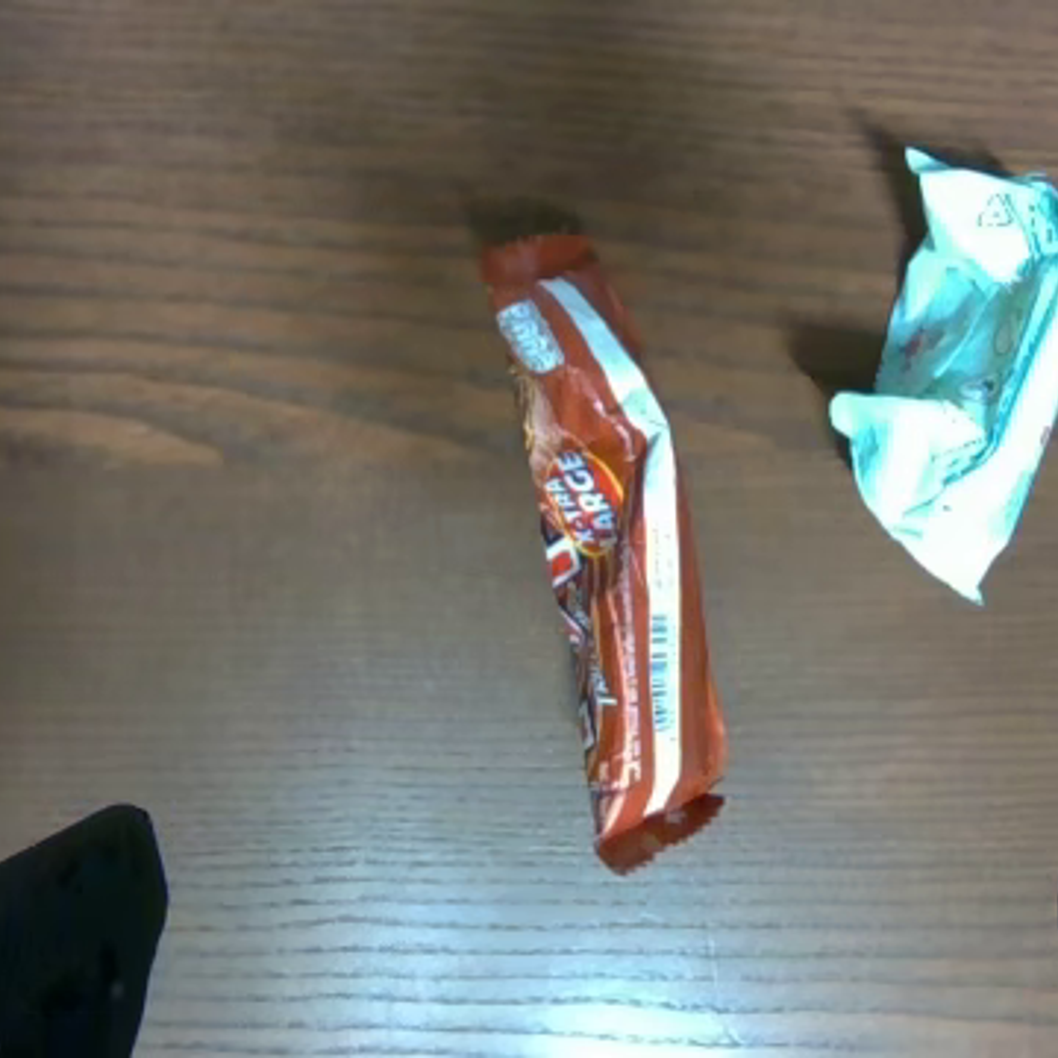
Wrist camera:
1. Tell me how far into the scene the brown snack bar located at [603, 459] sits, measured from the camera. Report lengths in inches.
10.1 in
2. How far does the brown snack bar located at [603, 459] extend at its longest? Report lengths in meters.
0.167 m
